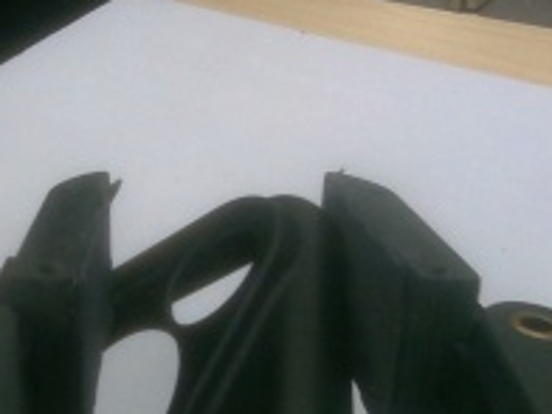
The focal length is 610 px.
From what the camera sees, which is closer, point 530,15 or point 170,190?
point 170,190

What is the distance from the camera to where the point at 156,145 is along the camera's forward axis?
0.36 m

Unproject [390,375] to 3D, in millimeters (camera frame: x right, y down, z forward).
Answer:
(13, 20, 78)

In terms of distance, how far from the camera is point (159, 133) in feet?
1.20

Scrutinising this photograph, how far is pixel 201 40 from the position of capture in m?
0.45

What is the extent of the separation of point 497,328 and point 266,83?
33.7 cm

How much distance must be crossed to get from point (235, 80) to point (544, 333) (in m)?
0.35

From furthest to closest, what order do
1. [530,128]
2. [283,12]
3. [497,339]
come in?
[283,12], [530,128], [497,339]

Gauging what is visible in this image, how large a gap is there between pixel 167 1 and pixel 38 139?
196 millimetres

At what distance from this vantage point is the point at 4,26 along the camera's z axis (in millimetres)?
890

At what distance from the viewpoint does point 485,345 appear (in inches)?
2.80

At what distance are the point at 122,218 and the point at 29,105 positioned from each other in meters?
0.15

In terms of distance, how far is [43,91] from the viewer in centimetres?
42.1

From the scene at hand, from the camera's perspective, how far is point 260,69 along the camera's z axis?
408 mm

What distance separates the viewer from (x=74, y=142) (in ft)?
1.22

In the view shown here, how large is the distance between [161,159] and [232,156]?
4.1 centimetres

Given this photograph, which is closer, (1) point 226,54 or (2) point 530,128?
(2) point 530,128

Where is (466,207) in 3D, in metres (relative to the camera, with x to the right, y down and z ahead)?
(0.084, 0.000, 0.298)

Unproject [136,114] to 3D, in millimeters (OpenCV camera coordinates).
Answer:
(-90, -60, 386)

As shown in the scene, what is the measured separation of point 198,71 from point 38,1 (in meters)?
0.66

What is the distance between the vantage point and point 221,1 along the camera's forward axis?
0.53m

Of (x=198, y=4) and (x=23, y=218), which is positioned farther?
(x=198, y=4)

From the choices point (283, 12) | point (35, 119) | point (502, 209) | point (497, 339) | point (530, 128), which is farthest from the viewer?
point (283, 12)
